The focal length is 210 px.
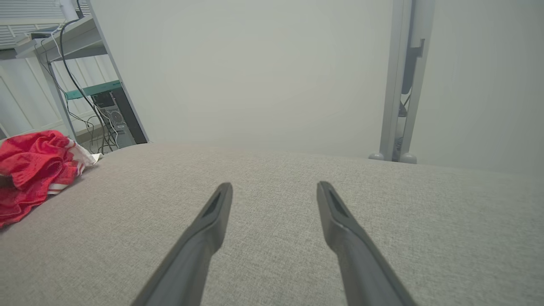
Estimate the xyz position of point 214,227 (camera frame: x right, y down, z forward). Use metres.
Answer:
(-0.022, 0.029, 0.082)

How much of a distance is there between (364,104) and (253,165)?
34.9cm

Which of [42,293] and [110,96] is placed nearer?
[42,293]

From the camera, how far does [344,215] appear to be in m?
0.083

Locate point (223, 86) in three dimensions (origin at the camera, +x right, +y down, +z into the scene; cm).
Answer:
(-14.8, -20.6, 65.8)

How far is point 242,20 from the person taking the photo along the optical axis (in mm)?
542

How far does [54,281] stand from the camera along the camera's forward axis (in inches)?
6.88

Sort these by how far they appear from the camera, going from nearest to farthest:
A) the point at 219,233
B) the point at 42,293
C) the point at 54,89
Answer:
the point at 219,233 < the point at 42,293 < the point at 54,89

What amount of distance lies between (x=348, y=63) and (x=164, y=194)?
0.465m

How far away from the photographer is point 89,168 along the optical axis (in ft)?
1.354

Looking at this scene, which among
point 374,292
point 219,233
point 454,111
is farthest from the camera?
point 454,111

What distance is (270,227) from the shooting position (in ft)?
0.652

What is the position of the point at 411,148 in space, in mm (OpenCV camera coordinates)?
(354, -10, 530)

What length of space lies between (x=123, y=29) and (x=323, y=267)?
0.936 meters

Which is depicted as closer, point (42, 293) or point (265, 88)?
point (42, 293)

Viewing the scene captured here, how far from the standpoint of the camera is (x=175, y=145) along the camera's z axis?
48.2 centimetres

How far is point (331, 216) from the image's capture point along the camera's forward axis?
3.27 inches

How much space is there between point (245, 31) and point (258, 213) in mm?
510

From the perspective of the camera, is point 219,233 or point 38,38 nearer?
point 219,233

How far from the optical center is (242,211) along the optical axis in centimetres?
22.5

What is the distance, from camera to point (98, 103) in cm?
116.0

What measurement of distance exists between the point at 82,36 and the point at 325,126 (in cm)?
104.6

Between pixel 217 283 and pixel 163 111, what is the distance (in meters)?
0.822
